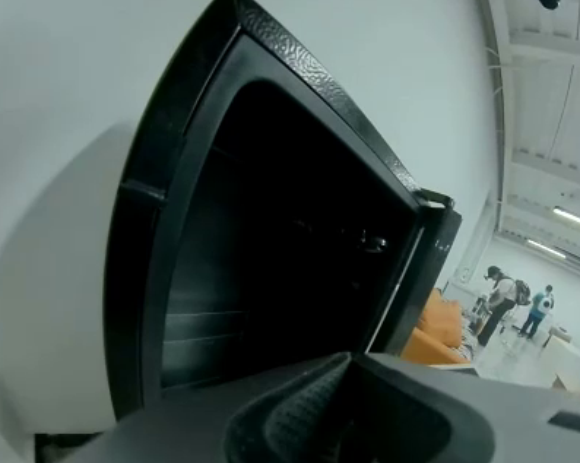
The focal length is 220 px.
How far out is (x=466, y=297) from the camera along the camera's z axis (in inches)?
84.86

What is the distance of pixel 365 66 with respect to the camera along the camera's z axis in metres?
0.596

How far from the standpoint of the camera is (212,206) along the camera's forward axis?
0.442 m

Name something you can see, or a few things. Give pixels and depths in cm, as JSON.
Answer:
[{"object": "fridge", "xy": [279, 243], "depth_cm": 50.9}]

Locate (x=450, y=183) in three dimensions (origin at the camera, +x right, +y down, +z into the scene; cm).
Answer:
(115.1, -38.7, 132.4)

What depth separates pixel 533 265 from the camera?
3.189 meters

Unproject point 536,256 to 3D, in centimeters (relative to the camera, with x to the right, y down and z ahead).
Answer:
(583.1, 49.0, 316.8)

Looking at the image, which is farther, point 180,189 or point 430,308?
point 430,308

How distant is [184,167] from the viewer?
0.351 feet

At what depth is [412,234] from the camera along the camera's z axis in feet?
1.027

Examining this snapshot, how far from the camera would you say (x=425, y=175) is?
1077 millimetres

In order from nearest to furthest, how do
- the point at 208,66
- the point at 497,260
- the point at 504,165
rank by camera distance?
the point at 208,66 → the point at 504,165 → the point at 497,260

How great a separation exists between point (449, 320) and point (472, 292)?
1.552m

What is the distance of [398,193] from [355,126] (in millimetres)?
119

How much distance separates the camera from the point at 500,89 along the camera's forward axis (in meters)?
1.226

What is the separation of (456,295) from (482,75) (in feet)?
8.314

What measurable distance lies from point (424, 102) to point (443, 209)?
86.6 cm
